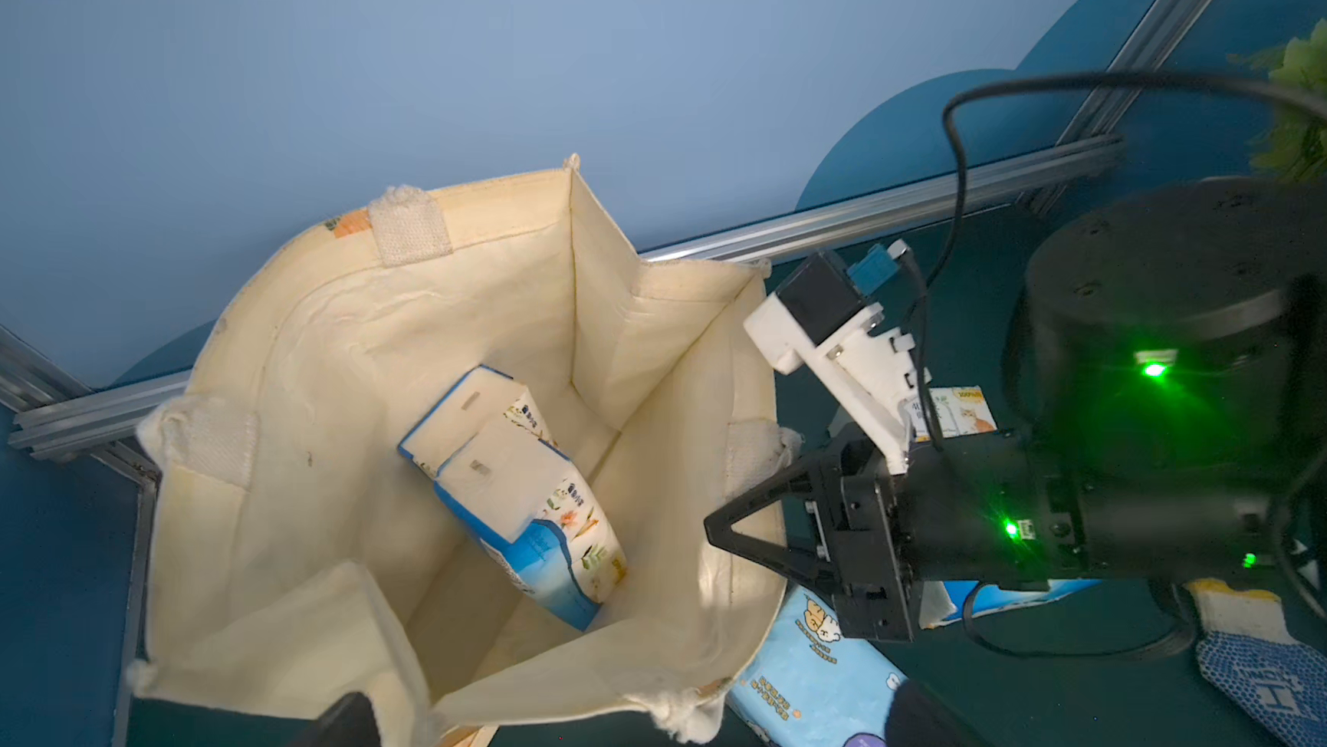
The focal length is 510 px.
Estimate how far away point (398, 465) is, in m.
0.35
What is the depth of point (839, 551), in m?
0.22
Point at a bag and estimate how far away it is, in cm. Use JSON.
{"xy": [531, 512], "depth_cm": 31.4}
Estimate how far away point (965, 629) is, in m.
0.41
